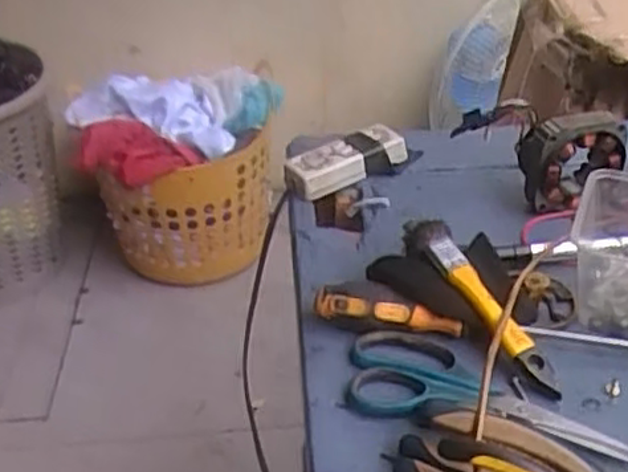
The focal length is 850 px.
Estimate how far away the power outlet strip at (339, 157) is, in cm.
78.2
